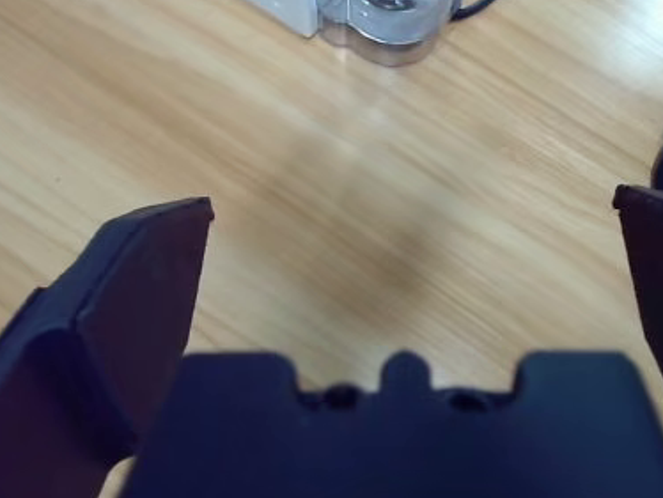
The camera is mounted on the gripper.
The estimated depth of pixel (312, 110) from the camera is 32.2 cm.
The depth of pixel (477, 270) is 30.0 cm.
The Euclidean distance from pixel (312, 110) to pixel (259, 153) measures 4.2 cm.
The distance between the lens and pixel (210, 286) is 30.3 cm.
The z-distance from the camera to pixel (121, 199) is 31.3 cm.
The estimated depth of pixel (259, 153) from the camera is 31.7 cm.
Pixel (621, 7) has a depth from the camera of 33.2 cm.
